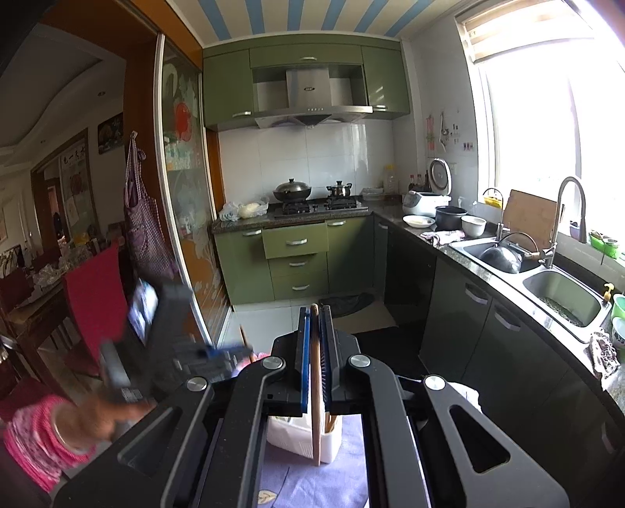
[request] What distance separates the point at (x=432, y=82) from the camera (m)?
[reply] 1.365 meters
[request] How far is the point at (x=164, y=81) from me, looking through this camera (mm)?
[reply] 940 millimeters
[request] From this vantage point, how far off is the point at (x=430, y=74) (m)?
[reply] 1.353 meters
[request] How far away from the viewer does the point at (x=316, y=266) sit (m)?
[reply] 1.966 meters
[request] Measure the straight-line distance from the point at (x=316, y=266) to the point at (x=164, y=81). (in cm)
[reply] 177.3 centimeters
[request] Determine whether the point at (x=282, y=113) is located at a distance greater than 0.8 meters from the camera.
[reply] yes
